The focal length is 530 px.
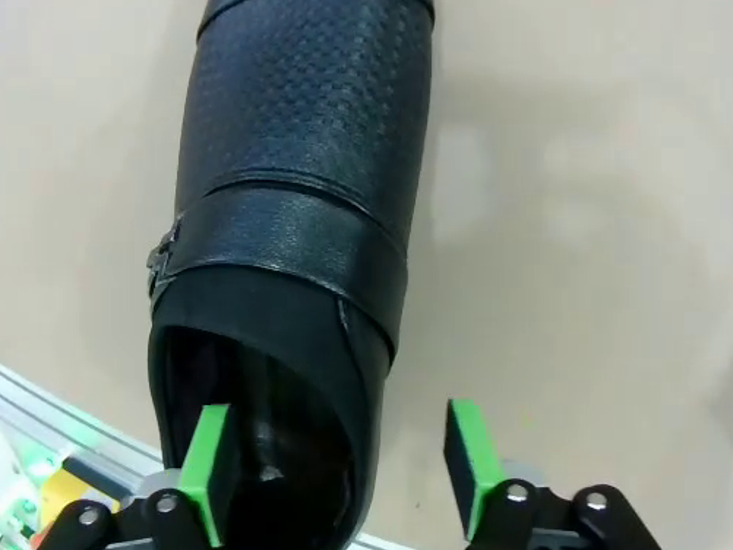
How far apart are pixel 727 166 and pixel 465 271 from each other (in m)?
0.119

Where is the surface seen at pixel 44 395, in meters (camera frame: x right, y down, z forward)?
(-0.312, 0.119, 0.443)

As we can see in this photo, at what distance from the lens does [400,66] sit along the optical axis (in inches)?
5.84

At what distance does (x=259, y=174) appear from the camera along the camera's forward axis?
0.447ft

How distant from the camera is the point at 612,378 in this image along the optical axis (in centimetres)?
20.8

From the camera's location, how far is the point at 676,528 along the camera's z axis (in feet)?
0.732

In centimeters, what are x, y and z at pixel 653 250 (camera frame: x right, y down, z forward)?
(11.5, -1.0, 19.2)

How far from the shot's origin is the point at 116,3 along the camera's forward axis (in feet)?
0.648

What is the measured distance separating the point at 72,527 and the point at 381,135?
0.405ft

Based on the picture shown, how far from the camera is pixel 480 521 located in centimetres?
9.5

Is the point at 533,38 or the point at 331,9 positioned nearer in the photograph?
the point at 331,9

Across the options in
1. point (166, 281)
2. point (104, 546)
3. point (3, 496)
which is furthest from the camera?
point (3, 496)

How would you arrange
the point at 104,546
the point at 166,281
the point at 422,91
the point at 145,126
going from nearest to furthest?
the point at 104,546 < the point at 166,281 < the point at 422,91 < the point at 145,126

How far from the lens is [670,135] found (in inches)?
7.04

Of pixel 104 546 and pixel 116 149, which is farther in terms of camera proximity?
pixel 116 149

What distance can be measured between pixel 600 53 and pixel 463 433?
147 millimetres

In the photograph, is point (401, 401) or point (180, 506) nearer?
point (180, 506)

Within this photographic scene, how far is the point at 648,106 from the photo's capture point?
0.178 m

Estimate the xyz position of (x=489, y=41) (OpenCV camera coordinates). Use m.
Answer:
(0.047, -0.086, 0.182)

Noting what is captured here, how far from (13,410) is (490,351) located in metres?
0.498

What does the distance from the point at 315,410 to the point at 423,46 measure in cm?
11.3

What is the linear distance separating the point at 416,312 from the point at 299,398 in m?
0.088

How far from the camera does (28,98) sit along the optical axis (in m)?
0.216
